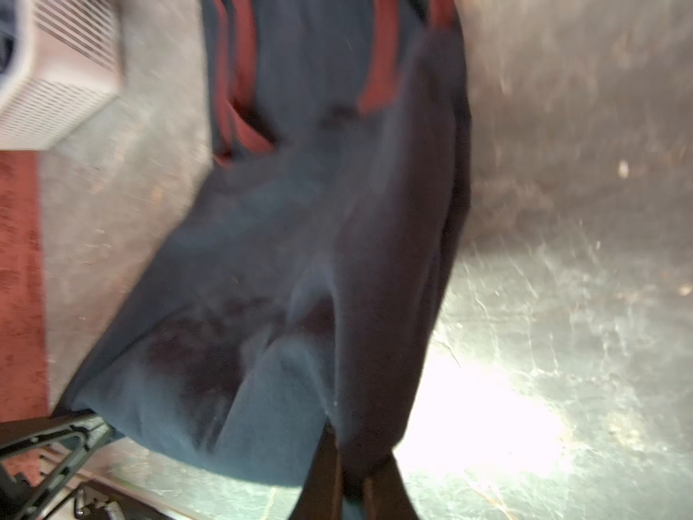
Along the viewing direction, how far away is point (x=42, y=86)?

roughly 34.6 centimeters

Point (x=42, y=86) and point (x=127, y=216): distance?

roughly 16.3 centimeters

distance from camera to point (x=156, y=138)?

roughly 36.9 centimeters

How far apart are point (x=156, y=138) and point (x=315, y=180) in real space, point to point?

roughly 27.9 centimeters

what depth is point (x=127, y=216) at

roughly 40.4 centimeters

